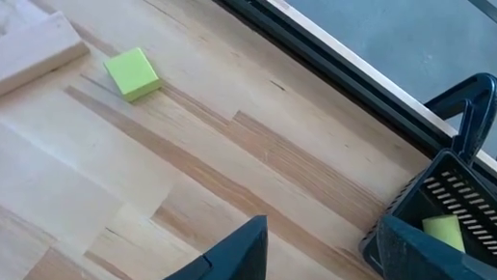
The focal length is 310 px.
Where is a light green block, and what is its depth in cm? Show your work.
Pixel: (129, 68)
Opposite edges: (116, 84), (149, 64)
Apparent span = √((149 − 116)² + (84 − 64)²) = 39 px
Real span ≈ 2.9 cm
Distance from the camera = focal length × real span / apparent span = 310 × 2.9 / 39 = 23.1 cm
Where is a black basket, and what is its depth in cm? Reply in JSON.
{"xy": [446, 191], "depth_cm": 27.2}
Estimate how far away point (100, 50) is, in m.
0.251
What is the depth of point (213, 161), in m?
0.258
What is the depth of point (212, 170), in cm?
25.7
